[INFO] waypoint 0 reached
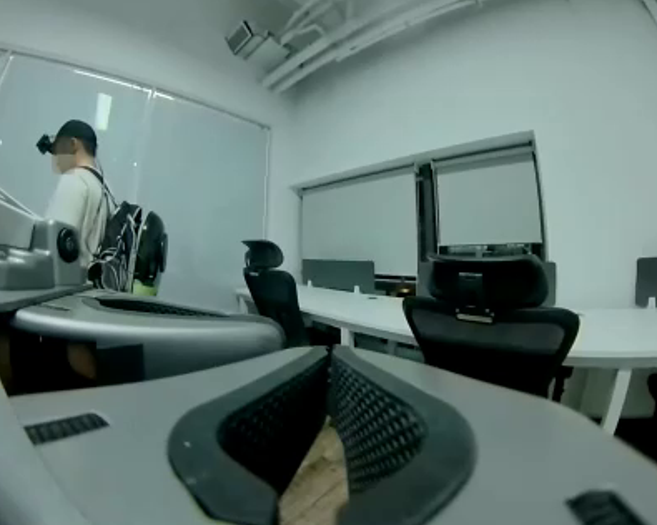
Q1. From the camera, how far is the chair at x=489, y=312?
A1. Maybe 0.56 metres.

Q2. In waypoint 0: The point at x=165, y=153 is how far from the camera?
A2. Maybe 1.67 metres.

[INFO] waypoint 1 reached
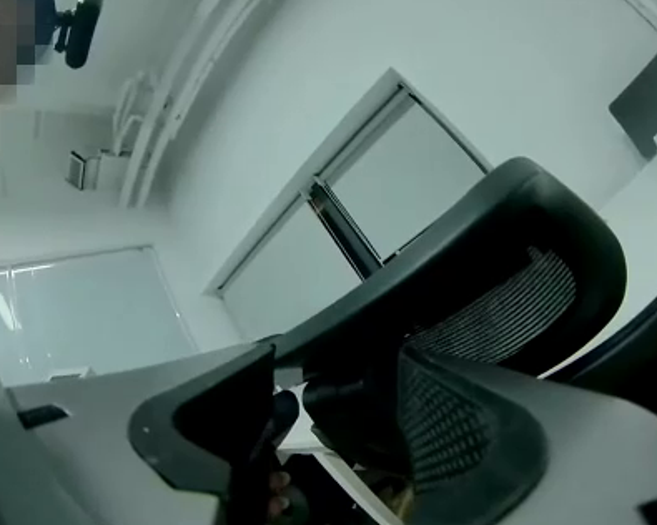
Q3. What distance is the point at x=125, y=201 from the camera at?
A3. Close to 1.88 metres.

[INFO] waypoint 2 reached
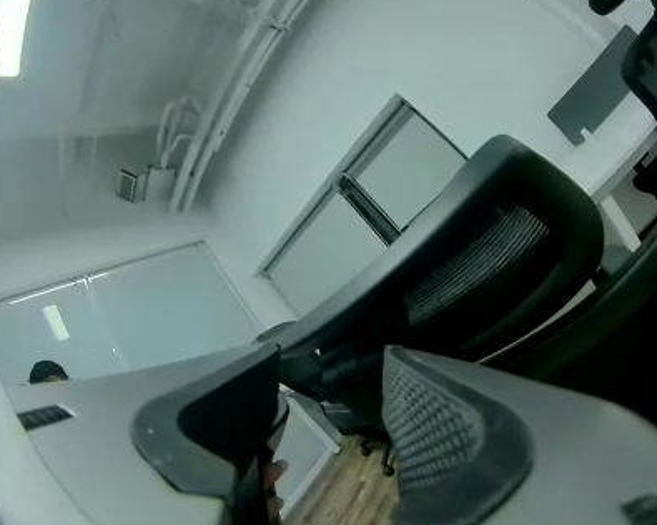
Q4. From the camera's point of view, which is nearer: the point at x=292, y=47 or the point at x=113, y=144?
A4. The point at x=292, y=47 sits closer.

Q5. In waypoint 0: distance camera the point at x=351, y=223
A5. I'd say 2.18 metres.

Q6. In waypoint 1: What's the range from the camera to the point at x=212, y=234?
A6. 1.86 metres, roughly.

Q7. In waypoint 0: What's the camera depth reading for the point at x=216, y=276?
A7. Somewhere near 2.07 metres.

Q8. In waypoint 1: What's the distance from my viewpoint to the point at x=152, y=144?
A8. It's 1.68 metres away.

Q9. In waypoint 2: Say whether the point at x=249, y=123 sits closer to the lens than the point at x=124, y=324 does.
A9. no

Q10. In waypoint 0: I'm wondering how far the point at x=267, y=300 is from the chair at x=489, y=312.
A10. approx 1.21 metres

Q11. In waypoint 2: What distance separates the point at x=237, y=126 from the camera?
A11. Roughly 2.14 metres from the viewpoint.

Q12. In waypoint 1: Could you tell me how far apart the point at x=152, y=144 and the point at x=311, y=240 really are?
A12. approx 1.59 metres

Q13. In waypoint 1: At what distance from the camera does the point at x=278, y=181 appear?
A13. The camera is 1.39 metres from the point at x=278, y=181.

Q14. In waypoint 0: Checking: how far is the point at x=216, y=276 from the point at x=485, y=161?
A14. ~2.26 metres

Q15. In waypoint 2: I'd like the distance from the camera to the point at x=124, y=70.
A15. 1.45 metres.

